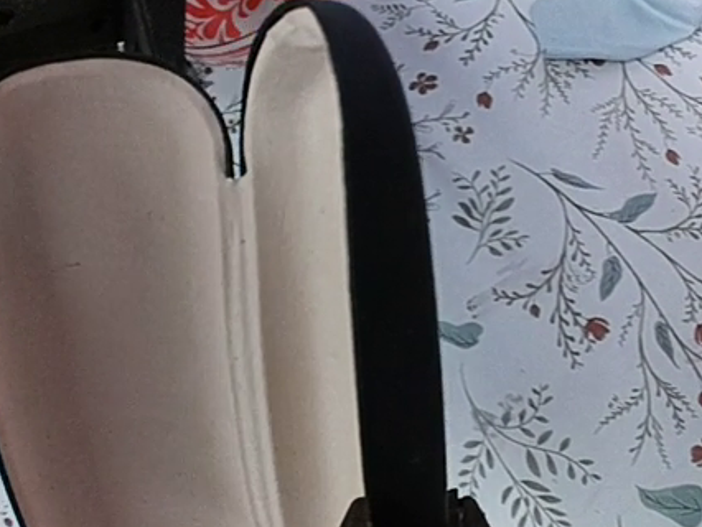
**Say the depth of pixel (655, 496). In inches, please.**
8.1 inches

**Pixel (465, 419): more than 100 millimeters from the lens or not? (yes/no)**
yes

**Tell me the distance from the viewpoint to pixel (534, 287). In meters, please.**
0.257 meters

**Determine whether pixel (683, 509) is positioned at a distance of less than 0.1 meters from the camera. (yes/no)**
no

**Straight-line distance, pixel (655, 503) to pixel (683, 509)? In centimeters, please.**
1.4 centimeters

